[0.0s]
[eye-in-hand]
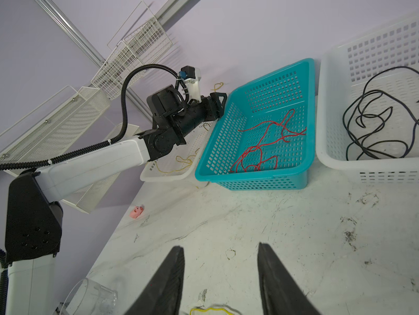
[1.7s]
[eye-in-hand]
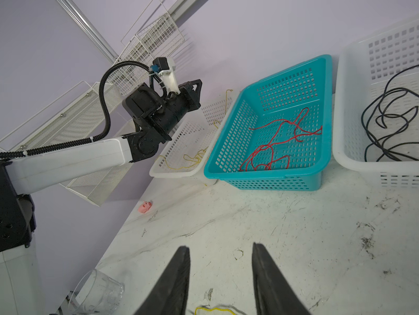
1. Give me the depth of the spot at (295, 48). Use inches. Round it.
18 inches.
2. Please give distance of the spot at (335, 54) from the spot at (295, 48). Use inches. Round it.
4 inches.
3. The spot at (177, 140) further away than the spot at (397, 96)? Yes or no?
Yes.
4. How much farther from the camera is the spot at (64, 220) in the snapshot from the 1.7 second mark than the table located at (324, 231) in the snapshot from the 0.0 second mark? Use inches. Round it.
14 inches.
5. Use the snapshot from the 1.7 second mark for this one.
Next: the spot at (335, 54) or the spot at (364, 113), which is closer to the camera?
The spot at (364, 113).
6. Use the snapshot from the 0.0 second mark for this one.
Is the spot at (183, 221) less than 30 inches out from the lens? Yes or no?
Yes.
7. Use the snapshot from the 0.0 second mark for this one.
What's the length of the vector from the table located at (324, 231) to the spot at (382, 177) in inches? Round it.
5 inches.
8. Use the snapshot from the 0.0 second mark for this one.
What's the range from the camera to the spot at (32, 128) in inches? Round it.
23 inches.
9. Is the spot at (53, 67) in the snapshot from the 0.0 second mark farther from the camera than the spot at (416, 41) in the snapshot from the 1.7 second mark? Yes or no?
Yes.
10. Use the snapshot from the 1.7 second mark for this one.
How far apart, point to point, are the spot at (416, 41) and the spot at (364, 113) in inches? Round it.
7 inches.
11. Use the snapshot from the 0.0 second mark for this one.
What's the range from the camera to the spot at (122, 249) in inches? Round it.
24 inches.
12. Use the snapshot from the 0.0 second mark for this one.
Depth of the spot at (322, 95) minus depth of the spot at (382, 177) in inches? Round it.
4 inches.
